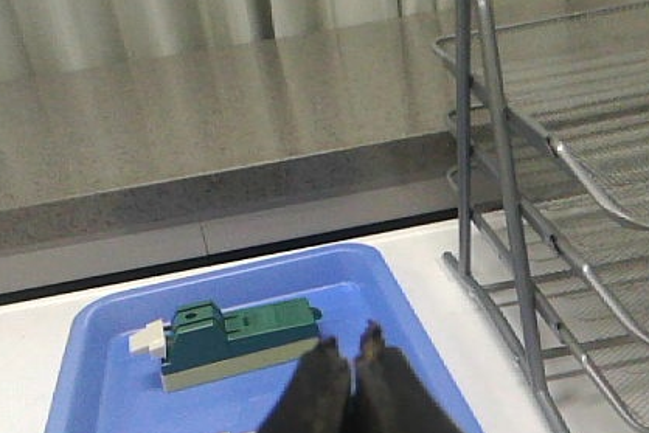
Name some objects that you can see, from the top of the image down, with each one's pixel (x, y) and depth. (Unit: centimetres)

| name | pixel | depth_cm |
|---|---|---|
| white plastic part | [149, 339] | 56.4 |
| green plastic part | [204, 343] | 55.9 |

